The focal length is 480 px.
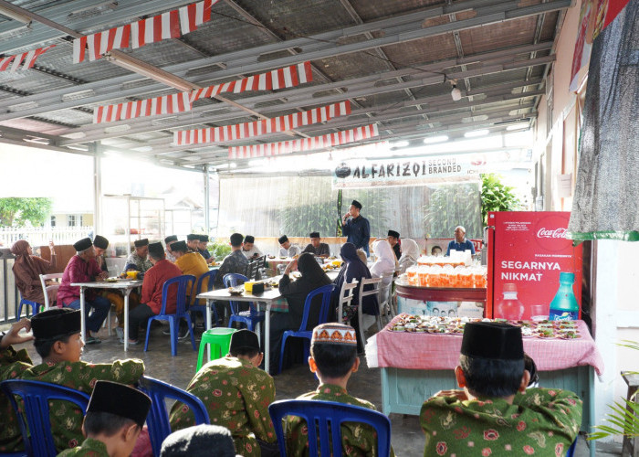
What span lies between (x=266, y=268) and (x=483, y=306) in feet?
15.4

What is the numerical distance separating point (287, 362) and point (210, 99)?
5093 mm

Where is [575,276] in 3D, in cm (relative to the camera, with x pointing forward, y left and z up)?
(352, -189, -35)

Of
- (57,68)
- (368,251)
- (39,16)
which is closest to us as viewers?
(39,16)

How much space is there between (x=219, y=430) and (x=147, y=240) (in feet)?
22.3

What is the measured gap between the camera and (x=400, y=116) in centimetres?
958

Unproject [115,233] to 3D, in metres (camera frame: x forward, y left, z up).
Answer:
(10.96, 4.68, -0.12)

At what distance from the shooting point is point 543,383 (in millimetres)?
3240

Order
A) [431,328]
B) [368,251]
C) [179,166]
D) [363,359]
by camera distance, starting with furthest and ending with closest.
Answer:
[179,166], [368,251], [363,359], [431,328]

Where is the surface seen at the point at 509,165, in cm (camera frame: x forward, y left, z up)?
(1030, -410, 135)

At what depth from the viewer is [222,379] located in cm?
211

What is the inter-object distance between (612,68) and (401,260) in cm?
651

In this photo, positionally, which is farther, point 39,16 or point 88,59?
point 88,59

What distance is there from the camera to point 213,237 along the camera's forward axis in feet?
45.8

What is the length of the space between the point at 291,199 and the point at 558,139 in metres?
8.45

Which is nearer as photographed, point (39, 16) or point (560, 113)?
point (39, 16)

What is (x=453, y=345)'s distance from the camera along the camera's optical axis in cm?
325

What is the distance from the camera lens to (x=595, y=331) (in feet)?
10.9

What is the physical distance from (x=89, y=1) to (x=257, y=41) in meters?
2.07

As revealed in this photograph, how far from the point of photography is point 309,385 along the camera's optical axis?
4.60 meters

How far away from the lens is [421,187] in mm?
11844

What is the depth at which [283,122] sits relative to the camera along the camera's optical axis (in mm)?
8359

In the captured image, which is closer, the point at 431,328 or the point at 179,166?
the point at 431,328
